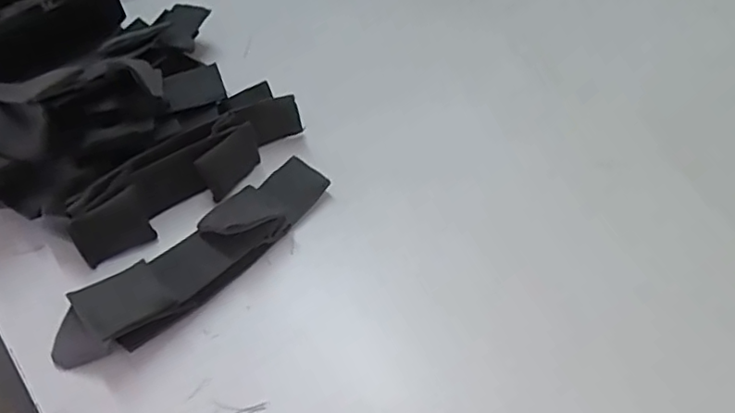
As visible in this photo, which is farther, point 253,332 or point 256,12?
point 256,12

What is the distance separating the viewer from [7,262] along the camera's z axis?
1.447ft

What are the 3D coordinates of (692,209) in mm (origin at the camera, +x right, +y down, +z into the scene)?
(283, 3, 521)

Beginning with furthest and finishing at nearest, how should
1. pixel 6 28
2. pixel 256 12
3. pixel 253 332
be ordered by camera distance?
pixel 256 12
pixel 6 28
pixel 253 332

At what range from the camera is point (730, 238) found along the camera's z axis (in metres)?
0.513

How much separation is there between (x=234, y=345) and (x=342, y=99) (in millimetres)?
240

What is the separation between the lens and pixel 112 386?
383 millimetres

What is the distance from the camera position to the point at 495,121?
1.724 feet

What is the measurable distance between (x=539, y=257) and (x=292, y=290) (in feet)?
0.685

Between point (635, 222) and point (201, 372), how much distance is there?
1.224ft

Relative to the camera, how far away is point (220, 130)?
44.5 centimetres

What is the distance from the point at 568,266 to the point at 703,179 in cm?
15.3

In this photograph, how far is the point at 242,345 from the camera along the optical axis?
39.4 cm

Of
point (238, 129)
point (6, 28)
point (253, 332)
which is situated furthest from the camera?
point (6, 28)

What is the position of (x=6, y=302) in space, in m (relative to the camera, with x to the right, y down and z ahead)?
(-0.251, 0.066, 0.416)

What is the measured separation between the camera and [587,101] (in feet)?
1.798

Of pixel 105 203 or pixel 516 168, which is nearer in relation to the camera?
pixel 105 203

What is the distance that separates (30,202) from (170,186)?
9.5 cm

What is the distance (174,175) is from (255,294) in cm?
10.9

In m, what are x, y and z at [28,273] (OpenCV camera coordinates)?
(-0.247, 0.049, 0.436)

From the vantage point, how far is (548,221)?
506mm

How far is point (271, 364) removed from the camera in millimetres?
384

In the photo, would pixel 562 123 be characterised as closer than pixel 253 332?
No
